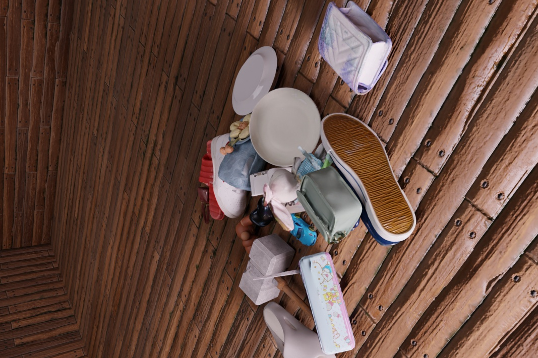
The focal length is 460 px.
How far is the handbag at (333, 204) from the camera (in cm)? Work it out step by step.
Opposite edges: (308, 173), (349, 233)
Actual size ~ 13.9 cm
Size in pixels = sqrt((349 - 308)**2 + (233 - 173)**2) = 73 px
Distance = focal length * actual size / size in pixels = 460 * 13.9 / 73 = 87.6 cm
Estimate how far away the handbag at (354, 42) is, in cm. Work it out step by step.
Opposite edges: (325, 12), (384, 71)
Actual size ~ 16.4 cm
Size in pixels = sqrt((384 - 325)**2 + (71 - 12)**2) = 83 px
Distance = focal length * actual size / size in pixels = 460 * 16.4 / 83 = 90.9 cm
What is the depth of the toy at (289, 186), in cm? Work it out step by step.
Opposite edges: (311, 153), (274, 218)
Actual size ~ 16.3 cm
Size in pixels = sqrt((311 - 274)**2 + (218 - 153)**2) = 75 px
Distance = focal length * actual size / size in pixels = 460 * 16.3 / 75 = 100.0 cm
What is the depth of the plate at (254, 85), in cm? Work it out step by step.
Opposite edges: (269, 46), (238, 115)
Actual size ~ 19.3 cm
Size in pixels = sqrt((269 - 238)**2 + (115 - 46)**2) = 76 px
Distance = focal length * actual size / size in pixels = 460 * 19.3 / 76 = 116.8 cm
